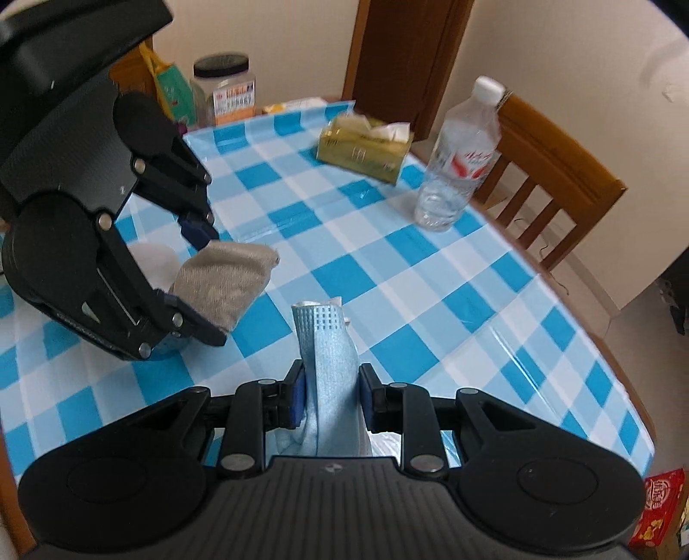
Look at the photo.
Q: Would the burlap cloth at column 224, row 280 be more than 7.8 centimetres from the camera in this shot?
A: yep
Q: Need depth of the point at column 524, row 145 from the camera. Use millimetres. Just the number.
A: 589
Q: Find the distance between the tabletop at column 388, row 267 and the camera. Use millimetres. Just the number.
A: 380
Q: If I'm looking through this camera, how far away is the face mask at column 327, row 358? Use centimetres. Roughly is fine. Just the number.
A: 13
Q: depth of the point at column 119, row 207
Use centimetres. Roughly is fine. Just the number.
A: 12
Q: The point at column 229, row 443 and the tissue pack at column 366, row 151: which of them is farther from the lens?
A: tissue pack at column 366, row 151
